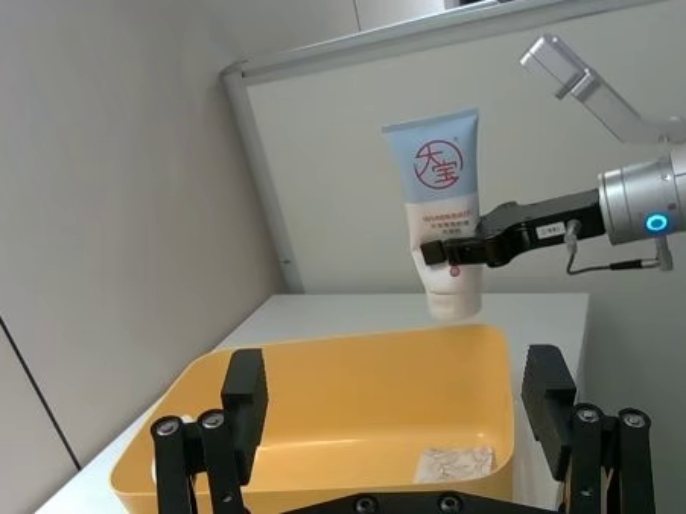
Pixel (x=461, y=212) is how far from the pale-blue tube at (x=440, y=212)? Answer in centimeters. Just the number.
1.7
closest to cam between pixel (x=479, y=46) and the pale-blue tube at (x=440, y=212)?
pale-blue tube at (x=440, y=212)
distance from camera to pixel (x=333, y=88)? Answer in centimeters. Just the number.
79.9
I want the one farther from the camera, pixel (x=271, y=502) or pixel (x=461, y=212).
pixel (x=461, y=212)
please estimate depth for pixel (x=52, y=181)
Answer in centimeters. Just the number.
60.5
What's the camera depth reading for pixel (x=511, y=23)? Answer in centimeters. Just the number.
69.0
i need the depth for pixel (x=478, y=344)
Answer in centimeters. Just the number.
51.2
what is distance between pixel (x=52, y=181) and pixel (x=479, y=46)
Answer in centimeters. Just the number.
49.0
